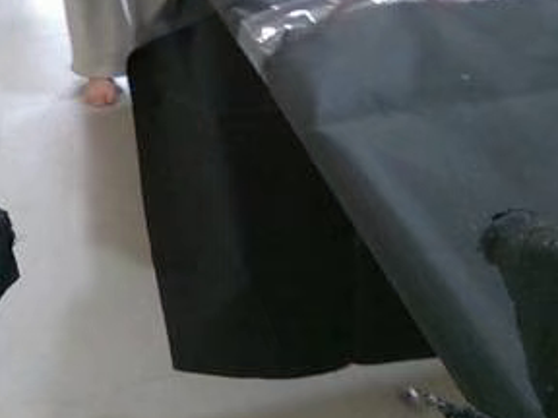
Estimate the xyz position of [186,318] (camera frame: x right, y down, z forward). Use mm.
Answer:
(-102, 120, 880)

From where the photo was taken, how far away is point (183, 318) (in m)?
0.883

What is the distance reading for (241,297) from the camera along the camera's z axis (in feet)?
2.746

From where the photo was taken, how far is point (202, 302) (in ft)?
2.802

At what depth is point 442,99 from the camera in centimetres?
32.9

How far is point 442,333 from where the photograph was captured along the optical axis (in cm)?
22.5

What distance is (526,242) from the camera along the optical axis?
0.329 ft

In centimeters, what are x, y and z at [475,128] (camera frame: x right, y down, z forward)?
(7.4, -3.1, 30.7)

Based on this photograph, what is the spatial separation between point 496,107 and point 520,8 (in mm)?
114

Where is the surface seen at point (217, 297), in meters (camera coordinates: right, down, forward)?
(-0.065, 0.092, 0.841)

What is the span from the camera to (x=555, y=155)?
11.33 inches

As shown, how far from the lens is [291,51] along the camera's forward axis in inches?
15.05

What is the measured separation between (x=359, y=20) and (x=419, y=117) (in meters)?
0.111

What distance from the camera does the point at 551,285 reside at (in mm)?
94

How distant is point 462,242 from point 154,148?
0.526 metres

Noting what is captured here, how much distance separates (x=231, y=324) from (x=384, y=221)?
24.55 inches
